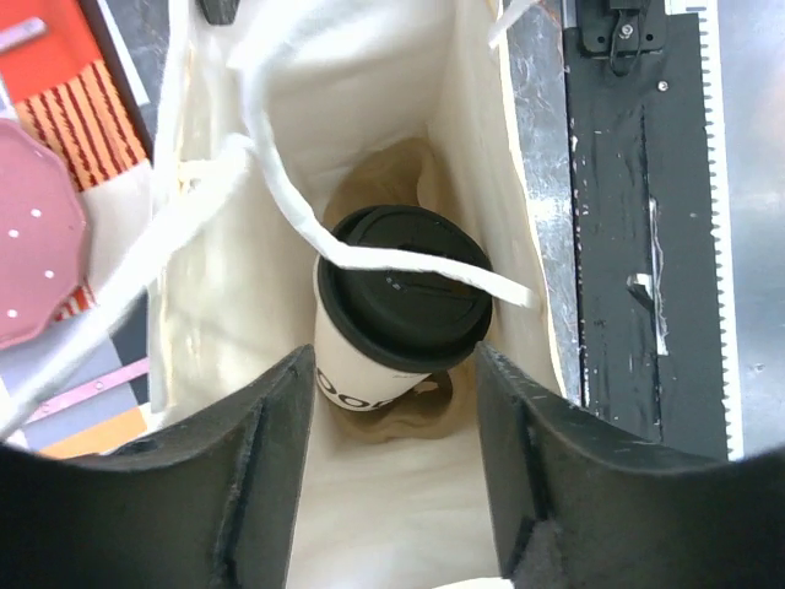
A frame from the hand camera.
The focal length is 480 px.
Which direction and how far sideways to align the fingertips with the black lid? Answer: Right 0.4 inches
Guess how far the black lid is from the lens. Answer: 8.0 inches
